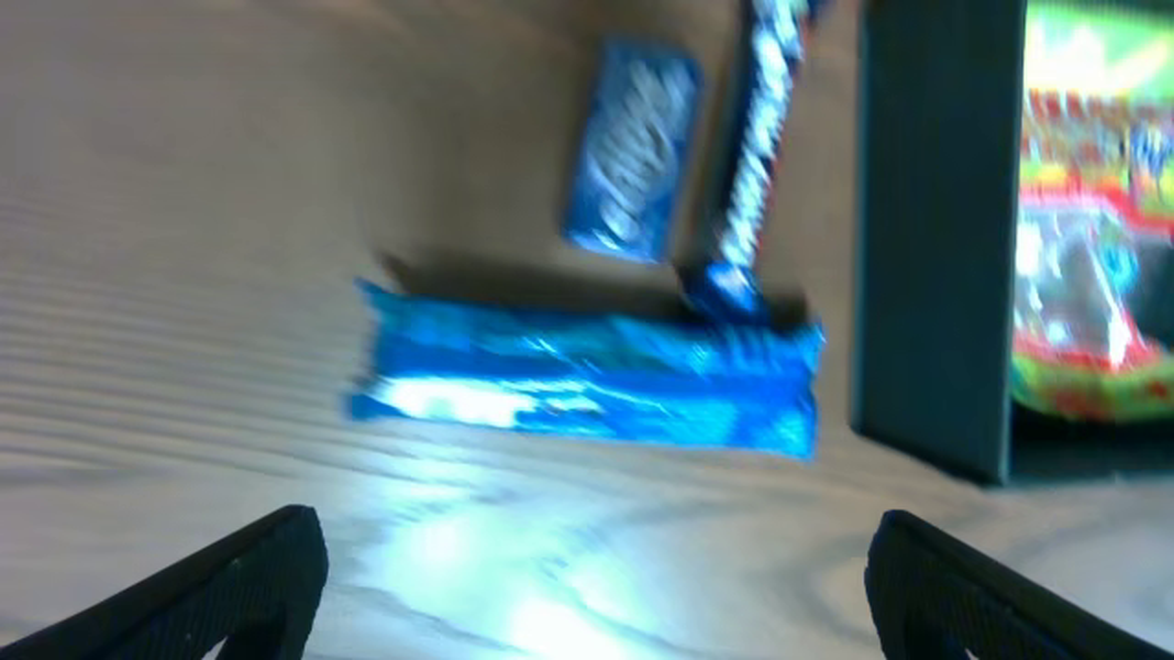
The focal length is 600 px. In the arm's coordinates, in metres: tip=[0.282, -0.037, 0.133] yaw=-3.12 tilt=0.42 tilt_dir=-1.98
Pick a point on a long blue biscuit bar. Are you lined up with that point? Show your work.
Long blue biscuit bar: at (606, 376)
Going straight down, the gripper lands at: (529, 403)
Error right in the picture ≈ 0.026 m
Error up in the picture ≈ 0.008 m
Picture right, in the arm's axes = (cos(yaw), sin(yaw)) = (cos(-3.12), sin(-3.12)) = (-1.000, -0.022)
Picture up, in the arm's axes = (-sin(yaw), cos(yaw)) = (0.022, -1.000)
Move = error right × picture right + error up × picture up = 0.026 × (-1.000, -0.022) + 0.008 × (0.022, -1.000) = (-0.026, -0.009) m
Target = tip + move = (0.282, -0.037) + (-0.026, -0.009) = (0.256, -0.046) m
Length of the move = √((-0.026)² + (-0.009)²) = 0.028 m
Lined up (within 0.02 m)? 0.028 ≥ 0.02, so no
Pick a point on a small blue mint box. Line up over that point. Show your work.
Small blue mint box: at (637, 136)
Going straight down, the gripper lands at: (529, 403)
Error right in the picture ≈ 0.040 m
Error up in the picture ≈ 0.094 m
Picture right, in the arm's axes = (cos(yaw), sin(yaw)) = (cos(-3.12), sin(-3.12)) = (-1.000, -0.022)
Picture up, in the arm's axes = (-sin(yaw), cos(yaw)) = (0.022, -1.000)
Move = error right × picture right + error up × picture up = 0.040 × (-1.000, -0.022) + 0.094 × (0.022, -1.000) = (-0.038, -0.095) m
Target = tip + move = (0.282, -0.037) + (-0.038, -0.095) = (0.244, -0.132) m
Length of the move = √((-0.038)² + (-0.095)²) = 0.102 m
Lined up already (within 0.02 m)? 0.102 ≥ 0.02, so no
